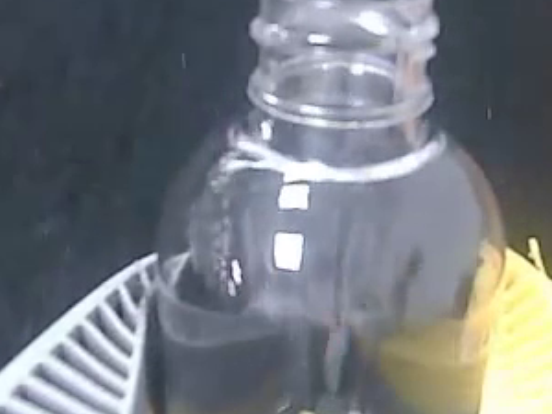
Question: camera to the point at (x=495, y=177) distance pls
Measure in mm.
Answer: 220

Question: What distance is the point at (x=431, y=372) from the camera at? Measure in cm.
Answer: 10.2

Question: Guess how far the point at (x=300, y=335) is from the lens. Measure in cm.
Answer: 9.9

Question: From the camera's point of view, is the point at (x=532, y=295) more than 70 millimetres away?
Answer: yes

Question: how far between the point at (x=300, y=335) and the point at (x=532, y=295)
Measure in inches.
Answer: 1.4

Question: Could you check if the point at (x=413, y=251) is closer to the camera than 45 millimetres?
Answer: no

